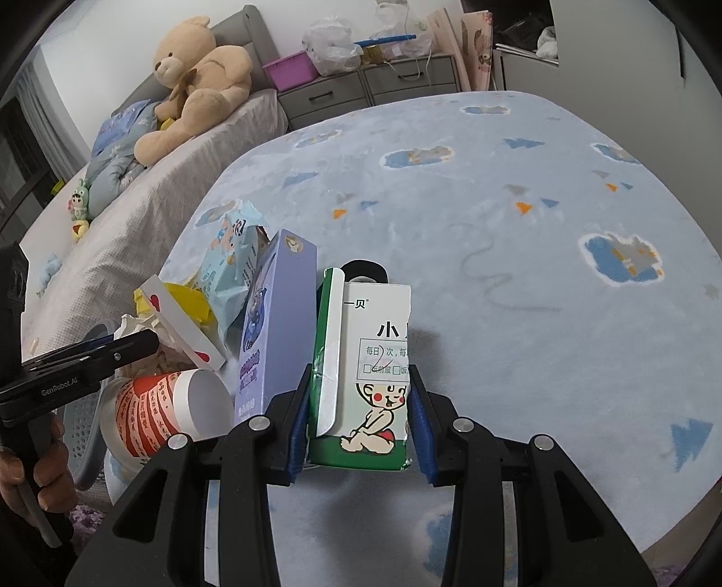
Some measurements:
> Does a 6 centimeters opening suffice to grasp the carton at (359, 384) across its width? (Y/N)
Y.
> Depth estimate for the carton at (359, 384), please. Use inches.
Approx. 3.9 inches.
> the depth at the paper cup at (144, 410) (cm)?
Approx. 11.2 centimeters.
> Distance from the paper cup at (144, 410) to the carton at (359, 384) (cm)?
Approx. 12.6 centimeters.
